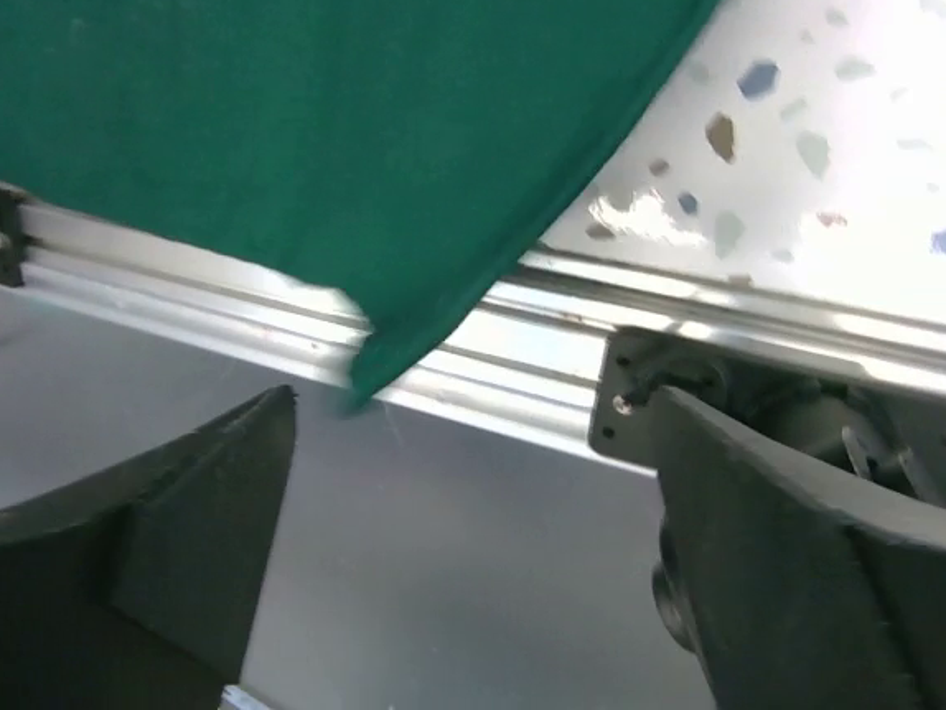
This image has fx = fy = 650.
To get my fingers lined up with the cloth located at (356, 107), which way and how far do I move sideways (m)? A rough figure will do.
Looks like 0.06 m to the left.
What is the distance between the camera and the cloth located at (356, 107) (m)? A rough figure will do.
Estimated at 0.32 m.
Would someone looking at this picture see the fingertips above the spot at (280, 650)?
Yes.
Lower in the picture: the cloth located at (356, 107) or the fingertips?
The fingertips are lower in the picture.
